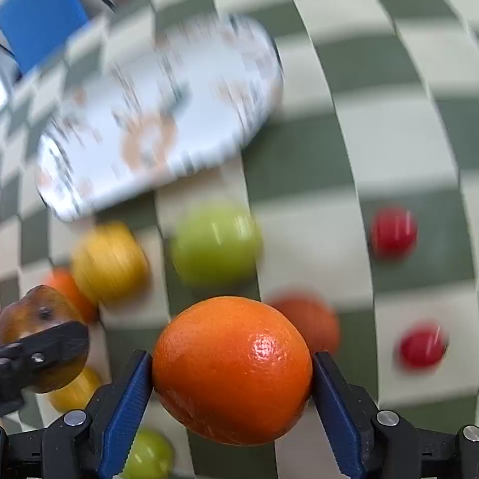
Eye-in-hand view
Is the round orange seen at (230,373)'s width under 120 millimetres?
Yes
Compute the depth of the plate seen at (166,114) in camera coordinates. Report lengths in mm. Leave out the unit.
250
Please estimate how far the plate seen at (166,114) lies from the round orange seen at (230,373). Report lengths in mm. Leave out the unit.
242
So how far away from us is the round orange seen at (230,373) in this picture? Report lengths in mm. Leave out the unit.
96
